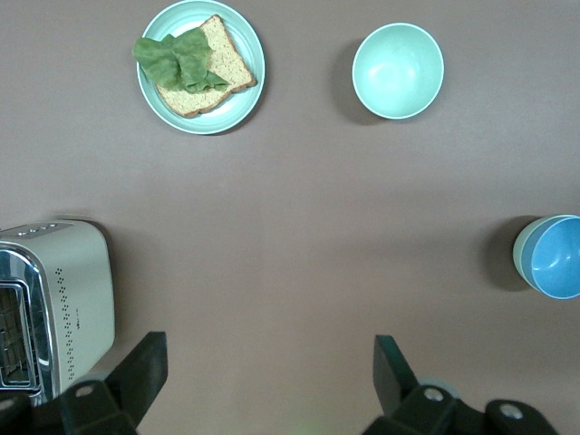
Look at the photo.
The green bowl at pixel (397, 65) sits 554 millimetres from the camera.
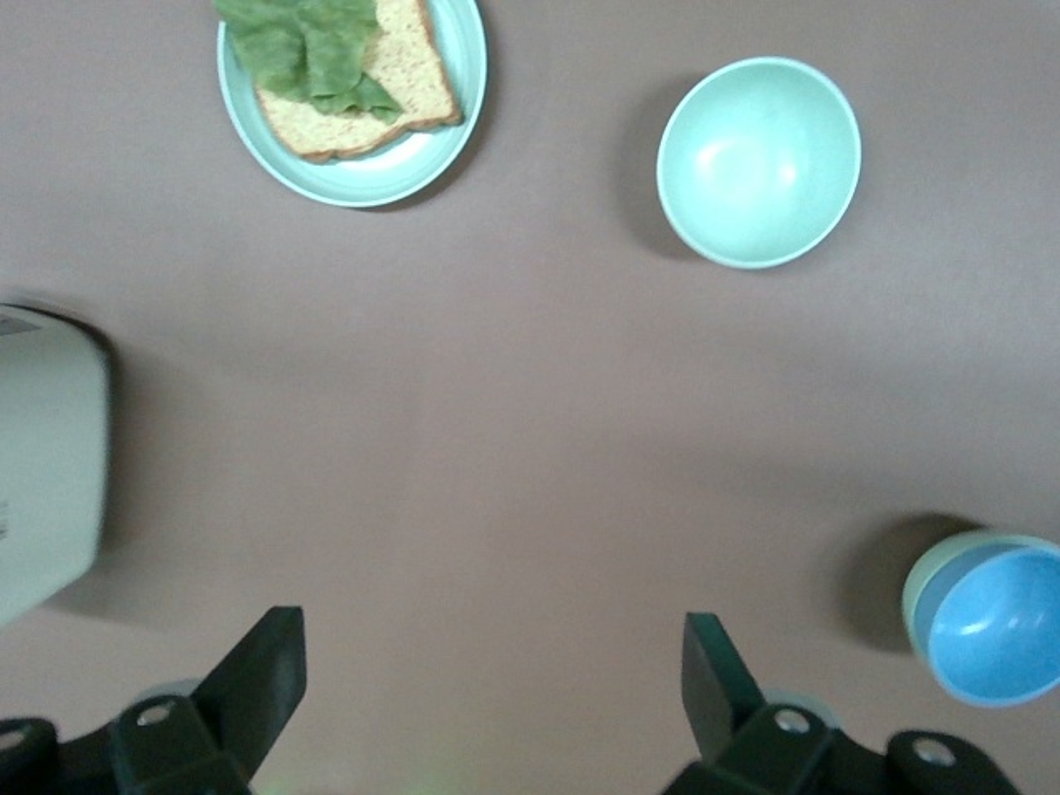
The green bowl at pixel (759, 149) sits 470 millimetres from the camera.
